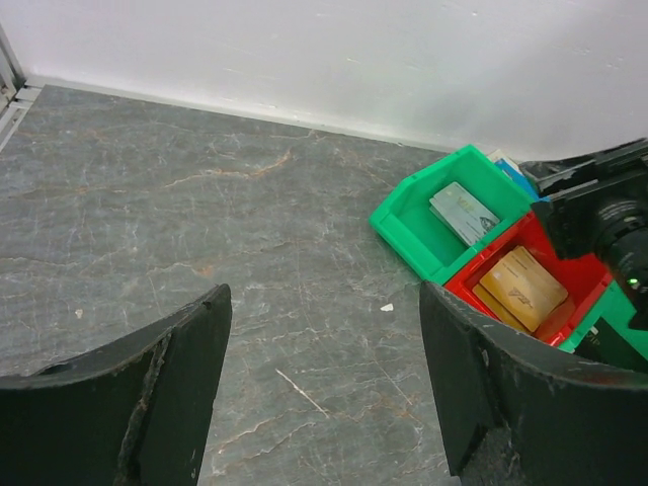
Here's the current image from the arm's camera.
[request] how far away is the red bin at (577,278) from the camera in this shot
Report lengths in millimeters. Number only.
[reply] 502
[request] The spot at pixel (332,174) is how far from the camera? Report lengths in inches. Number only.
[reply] 22.2
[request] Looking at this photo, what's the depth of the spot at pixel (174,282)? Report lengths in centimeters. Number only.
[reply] 42.5
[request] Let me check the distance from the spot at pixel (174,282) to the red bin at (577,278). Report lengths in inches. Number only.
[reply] 19.2
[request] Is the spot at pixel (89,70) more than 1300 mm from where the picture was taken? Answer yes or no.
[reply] No
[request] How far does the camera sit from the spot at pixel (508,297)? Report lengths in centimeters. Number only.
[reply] 48.9
